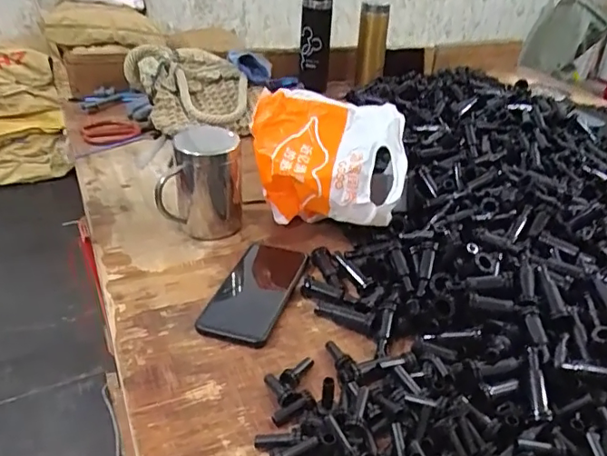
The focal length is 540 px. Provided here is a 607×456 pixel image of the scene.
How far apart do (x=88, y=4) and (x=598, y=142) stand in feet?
6.380

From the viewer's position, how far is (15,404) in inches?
52.10

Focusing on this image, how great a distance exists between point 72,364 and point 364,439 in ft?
3.872

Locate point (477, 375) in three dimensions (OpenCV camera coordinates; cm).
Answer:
(14.9, 12.6, 45.1)

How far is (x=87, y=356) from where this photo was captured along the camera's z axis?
1418 millimetres

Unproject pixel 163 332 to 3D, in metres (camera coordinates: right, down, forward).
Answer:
(-0.137, 0.102, 0.537)

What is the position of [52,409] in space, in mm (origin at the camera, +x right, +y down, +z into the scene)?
(-605, 437, 1334)

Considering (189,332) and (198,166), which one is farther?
(198,166)

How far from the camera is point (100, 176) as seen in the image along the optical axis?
805 millimetres

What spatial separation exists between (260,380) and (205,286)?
0.147 meters

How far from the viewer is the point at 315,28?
3.569ft

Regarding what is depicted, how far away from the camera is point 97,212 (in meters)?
0.701

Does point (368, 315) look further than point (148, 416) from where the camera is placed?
Yes

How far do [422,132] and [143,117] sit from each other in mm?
484

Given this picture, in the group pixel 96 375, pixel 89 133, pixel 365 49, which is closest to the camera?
pixel 89 133

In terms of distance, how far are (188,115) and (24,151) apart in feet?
4.598

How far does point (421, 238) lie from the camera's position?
1.972ft

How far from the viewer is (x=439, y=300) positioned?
52.6cm

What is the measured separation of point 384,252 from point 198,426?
28.2 centimetres

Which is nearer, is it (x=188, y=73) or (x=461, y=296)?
(x=461, y=296)

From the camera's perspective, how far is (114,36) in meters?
2.030

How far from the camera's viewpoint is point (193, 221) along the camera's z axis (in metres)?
0.692

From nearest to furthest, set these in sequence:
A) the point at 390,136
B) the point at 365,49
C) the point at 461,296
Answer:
the point at 461,296
the point at 390,136
the point at 365,49
